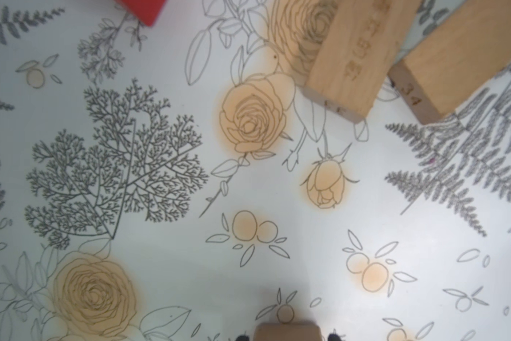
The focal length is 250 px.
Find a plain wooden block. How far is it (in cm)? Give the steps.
Pixel: (373, 17)
Endpoints: (329, 29), (394, 58)
Span in pixels = √((394 - 329)² + (58 - 29)²) = 71 px
Actual span ≈ 2.4 cm
Depth = focal length × actual span / span in pixels = 250 × 2.4 / 71 = 8.5 cm
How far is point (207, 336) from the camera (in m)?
0.115
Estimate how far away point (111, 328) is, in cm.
11.6
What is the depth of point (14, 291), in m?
0.114
